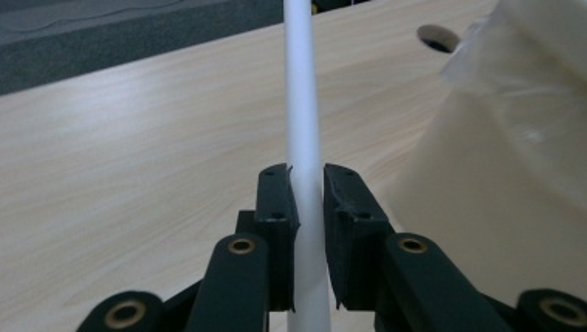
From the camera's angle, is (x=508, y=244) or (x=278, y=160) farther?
(x=278, y=160)

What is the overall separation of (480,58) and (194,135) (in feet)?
0.596

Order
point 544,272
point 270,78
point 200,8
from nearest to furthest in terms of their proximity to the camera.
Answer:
point 544,272
point 270,78
point 200,8

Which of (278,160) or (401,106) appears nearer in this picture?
(278,160)

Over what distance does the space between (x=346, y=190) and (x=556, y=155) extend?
8.2cm

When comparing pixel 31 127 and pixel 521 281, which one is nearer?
pixel 521 281

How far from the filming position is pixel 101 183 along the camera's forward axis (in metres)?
0.209

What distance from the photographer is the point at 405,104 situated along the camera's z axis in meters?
0.296

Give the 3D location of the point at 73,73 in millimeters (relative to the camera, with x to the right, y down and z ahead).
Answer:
(-755, -316, 1121)

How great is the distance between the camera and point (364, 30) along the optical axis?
353 millimetres

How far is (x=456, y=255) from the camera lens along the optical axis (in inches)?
7.51

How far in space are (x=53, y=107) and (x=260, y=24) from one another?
1.318 m

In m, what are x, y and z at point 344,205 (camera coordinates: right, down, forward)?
(0.012, 0.010, 0.081)

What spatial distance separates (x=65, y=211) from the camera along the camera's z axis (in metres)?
0.195

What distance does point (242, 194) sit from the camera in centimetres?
22.1

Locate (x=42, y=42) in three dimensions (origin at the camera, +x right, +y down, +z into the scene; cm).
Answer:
(-90.9, -44.7, 117.9)

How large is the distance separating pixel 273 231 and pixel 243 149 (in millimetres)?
172

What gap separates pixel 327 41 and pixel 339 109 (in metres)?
0.092

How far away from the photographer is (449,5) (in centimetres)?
41.1

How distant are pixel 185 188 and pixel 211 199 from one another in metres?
0.019

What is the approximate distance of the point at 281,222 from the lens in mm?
75

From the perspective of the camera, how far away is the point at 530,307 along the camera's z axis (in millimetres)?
58

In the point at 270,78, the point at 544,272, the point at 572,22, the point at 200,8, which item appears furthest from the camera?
the point at 200,8
